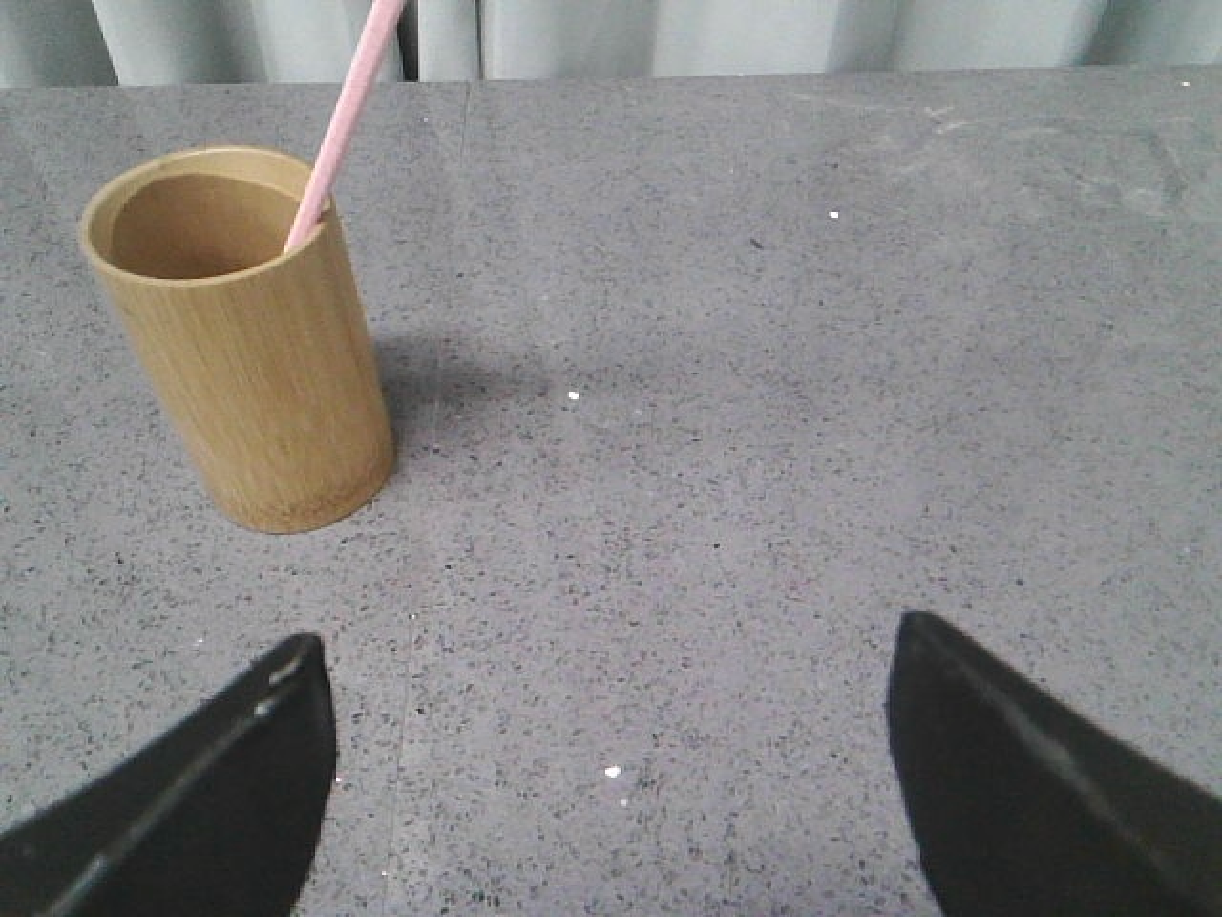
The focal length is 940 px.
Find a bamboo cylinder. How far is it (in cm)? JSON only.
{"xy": [249, 335], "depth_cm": 30.3}
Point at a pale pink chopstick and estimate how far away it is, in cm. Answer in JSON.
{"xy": [319, 186], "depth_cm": 29.8}
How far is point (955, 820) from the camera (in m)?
0.097
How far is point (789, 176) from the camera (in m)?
0.560
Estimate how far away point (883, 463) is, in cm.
41.1
